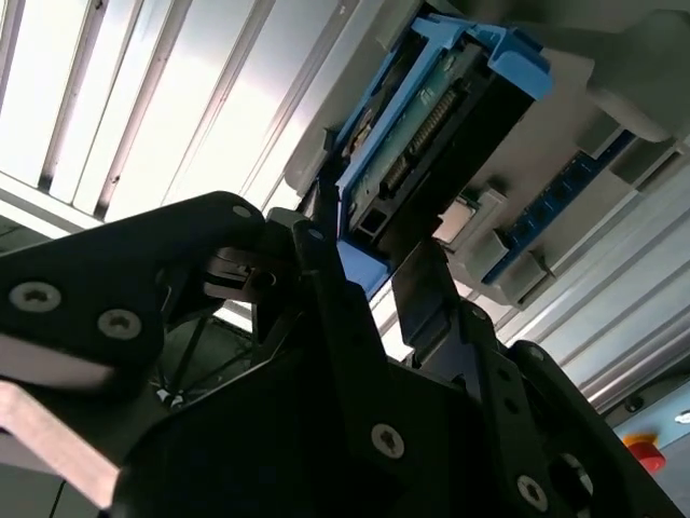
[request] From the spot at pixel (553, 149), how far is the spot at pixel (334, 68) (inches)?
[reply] About 5.9 inches
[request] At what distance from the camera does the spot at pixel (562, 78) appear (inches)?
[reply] About 10.0 inches
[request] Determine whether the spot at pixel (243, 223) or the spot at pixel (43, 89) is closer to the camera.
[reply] The spot at pixel (243, 223)
